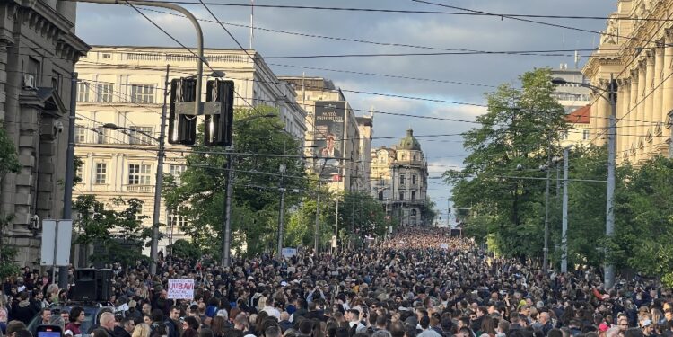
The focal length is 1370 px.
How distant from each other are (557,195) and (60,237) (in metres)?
44.2

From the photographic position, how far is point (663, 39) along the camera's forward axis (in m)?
74.0

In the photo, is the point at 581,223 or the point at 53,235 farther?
the point at 581,223

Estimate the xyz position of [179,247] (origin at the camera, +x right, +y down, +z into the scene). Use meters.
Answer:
(-6.79, 3.42, 59.59)

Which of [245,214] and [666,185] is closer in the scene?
[666,185]

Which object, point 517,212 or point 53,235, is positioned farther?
point 517,212

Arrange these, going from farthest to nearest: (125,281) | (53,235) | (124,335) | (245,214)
(245,214), (125,281), (53,235), (124,335)

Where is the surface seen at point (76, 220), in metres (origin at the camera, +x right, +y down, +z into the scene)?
(-8.74, 1.75, 46.25)

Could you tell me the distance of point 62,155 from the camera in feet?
164

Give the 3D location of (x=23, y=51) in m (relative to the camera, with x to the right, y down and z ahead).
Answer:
(-9.80, -3.65, 43.06)

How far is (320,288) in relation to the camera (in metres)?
34.7

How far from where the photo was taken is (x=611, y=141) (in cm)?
4388

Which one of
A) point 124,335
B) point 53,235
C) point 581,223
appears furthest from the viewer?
point 581,223

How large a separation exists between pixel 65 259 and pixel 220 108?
944cm

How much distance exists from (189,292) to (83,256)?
971 inches

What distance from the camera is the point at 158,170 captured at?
41656 mm

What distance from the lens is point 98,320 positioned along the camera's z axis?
787 inches

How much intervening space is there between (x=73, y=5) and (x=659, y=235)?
23465mm

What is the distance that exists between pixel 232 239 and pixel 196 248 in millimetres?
9541

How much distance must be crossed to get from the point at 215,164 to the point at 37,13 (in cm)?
3127

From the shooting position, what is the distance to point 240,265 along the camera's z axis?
59.9 m

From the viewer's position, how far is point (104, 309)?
1928cm

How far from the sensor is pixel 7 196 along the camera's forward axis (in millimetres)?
42875
